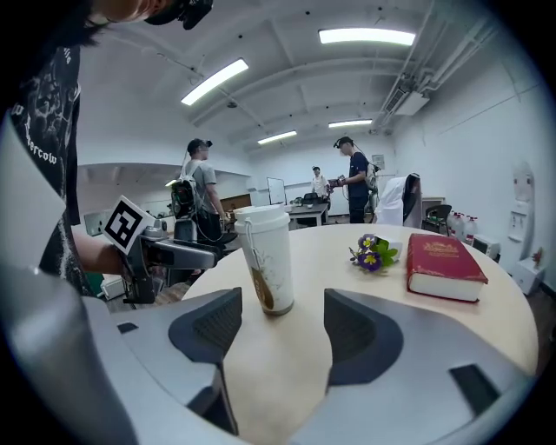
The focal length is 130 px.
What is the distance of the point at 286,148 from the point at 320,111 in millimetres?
1943

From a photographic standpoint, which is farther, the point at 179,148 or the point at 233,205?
the point at 233,205

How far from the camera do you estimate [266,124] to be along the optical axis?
3.619 m

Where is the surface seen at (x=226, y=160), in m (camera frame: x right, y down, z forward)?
(-1.864, -2.183, 4.011)

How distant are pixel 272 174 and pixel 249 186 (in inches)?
46.08

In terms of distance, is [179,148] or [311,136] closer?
[179,148]

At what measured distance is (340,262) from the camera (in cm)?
37.6

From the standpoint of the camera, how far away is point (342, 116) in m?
3.230

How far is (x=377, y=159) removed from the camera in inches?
151.12

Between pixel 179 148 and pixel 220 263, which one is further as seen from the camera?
pixel 179 148

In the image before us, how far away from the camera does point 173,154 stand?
95.74 inches

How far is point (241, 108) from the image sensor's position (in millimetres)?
2540

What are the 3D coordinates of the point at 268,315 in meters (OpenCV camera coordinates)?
(-0.024, 0.175, 0.225)

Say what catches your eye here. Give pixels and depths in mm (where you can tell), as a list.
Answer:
- white travel cup (267, 258): 181 mm
- red book (443, 265)

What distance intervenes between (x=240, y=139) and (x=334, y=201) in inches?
164.35

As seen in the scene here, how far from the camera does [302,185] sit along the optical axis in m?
4.994

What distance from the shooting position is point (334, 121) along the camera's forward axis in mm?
3512

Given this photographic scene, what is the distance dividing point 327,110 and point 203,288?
4777mm
